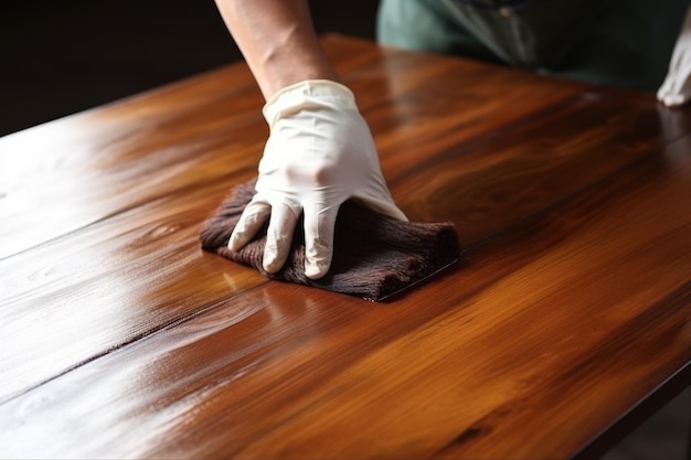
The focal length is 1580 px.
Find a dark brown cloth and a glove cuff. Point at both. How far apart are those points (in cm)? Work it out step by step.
Dark brown cloth: pixel (354, 246), depth ~ 155.8 cm
Glove cuff: pixel (307, 98), depth ~ 162.0 cm
Offset across the image ~ 15.9 cm
Depth offset = 162.0 - 155.8 = 6.2 cm
Straight-line distance = sqrt(offset across the image**2 + depth offset**2) = sqrt(15.9**2 + 6.2**2) = 17.1 cm
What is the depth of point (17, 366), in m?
1.43
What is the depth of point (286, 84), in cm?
166.7
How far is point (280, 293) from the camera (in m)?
1.52
